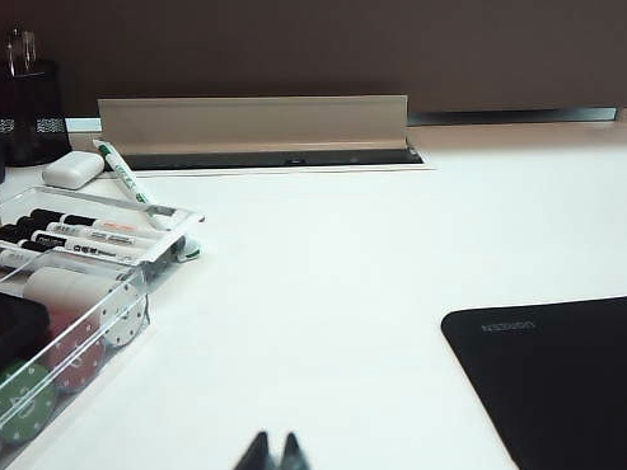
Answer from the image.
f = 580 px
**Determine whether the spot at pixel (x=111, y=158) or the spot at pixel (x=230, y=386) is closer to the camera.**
spot at pixel (x=230, y=386)

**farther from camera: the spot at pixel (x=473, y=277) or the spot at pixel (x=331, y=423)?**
spot at pixel (x=473, y=277)

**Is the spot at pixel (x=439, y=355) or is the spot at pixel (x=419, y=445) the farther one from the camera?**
spot at pixel (x=439, y=355)

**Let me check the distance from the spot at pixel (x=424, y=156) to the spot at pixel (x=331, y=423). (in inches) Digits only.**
16.6

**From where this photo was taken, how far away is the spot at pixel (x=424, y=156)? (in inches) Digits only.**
26.3

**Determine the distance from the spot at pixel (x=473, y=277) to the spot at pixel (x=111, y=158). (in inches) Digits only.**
15.3

